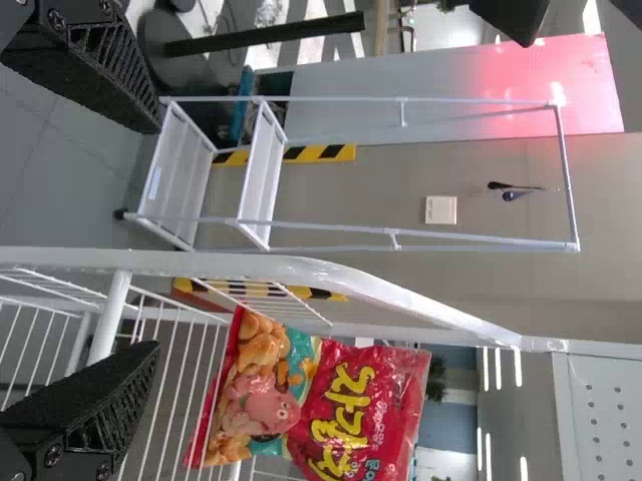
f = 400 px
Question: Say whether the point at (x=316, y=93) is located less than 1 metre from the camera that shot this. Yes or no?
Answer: No

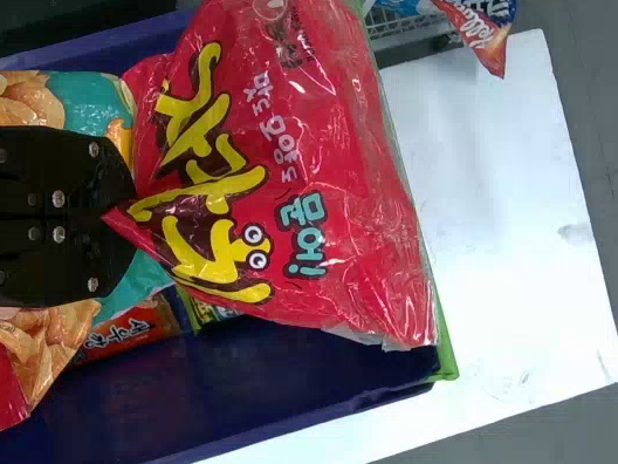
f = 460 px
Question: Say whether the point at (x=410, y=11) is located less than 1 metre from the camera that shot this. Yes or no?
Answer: Yes

